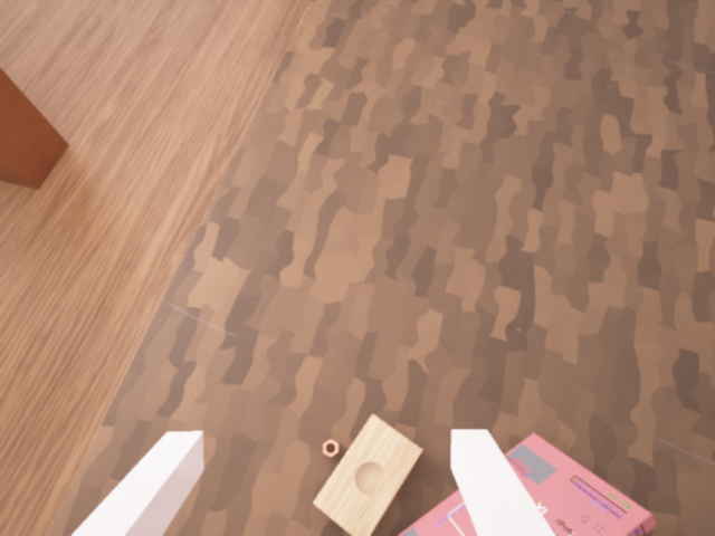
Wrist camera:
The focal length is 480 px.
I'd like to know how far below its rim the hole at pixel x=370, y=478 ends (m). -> 0.004 m
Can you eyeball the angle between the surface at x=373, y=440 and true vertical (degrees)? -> 90 deg
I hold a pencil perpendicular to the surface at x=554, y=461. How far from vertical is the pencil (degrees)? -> 52 deg
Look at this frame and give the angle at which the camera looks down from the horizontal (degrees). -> 64 deg
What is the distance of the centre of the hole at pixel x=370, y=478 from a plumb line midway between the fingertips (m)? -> 0.010 m
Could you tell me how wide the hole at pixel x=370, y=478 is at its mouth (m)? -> 0.020 m
